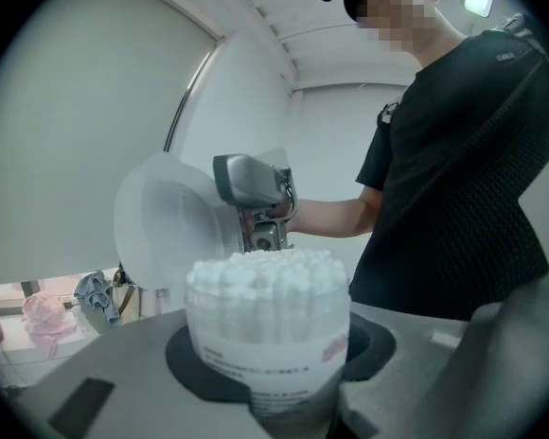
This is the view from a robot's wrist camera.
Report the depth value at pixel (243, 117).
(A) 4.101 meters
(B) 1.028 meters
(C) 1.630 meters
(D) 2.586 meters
B
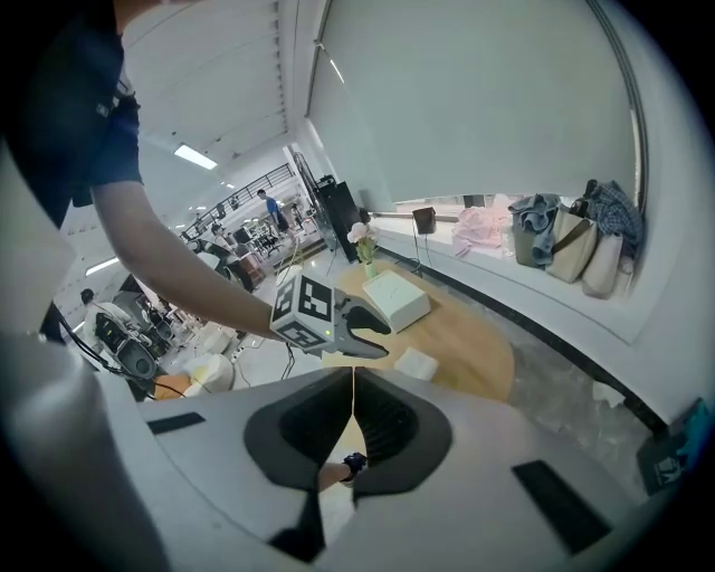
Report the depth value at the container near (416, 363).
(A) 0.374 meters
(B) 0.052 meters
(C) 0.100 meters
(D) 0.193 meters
A
